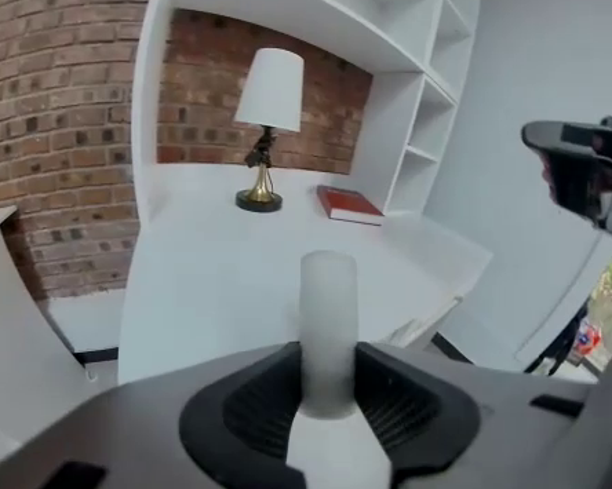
Depth estimate for the spot at pixel (430,153), please.
=> It's about 0.767 meters away.
Is the distance from the camera to the spot at pixel (390,278) greater than the distance to the spot at pixel (359,170)? Return a boolean.
=> False
Estimate depth: the spot at pixel (288,334).
=> Maybe 0.244 meters.
distance camera the spot at pixel (291,347)
=> Its depth is about 0.109 meters.
